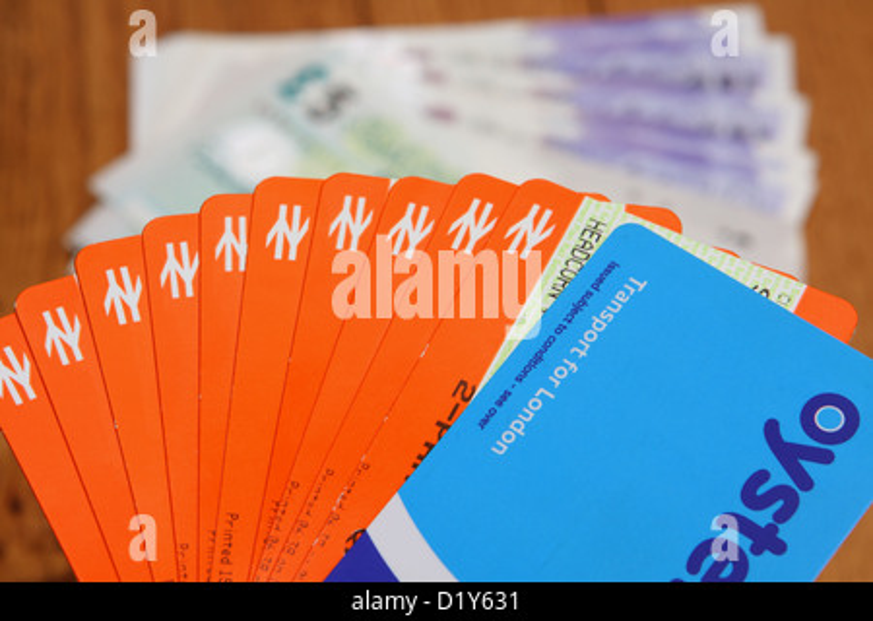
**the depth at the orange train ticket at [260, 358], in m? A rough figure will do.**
Roughly 0.18 m.

